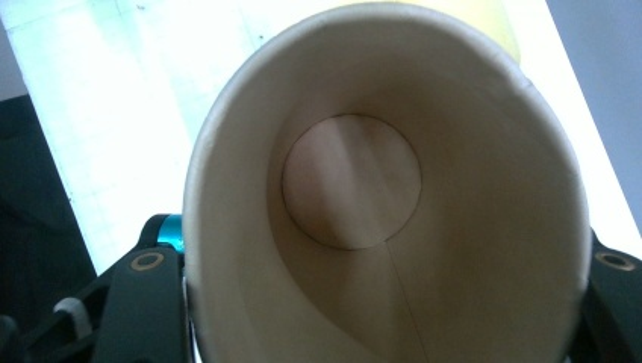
Measured point to point, the cup near (356, 198) and the surface at (155, 180) are 278 mm apart.
The surface at (155, 180) sits 355 mm from the camera.
The depth of the cup near (356, 198) is 158 mm.
Between the surface at (492, 279) and the surface at (221, 20), the nearer to the camera turns out to be the surface at (492, 279).
The segment joining the surface at (190, 123) and the surface at (492, 279) has a length of 344 mm.
For the surface at (349, 180) versus the surface at (615, 235), closer to the camera is the surface at (349, 180).
The camera sees the surface at (567, 31) at a depth of 1088 mm.
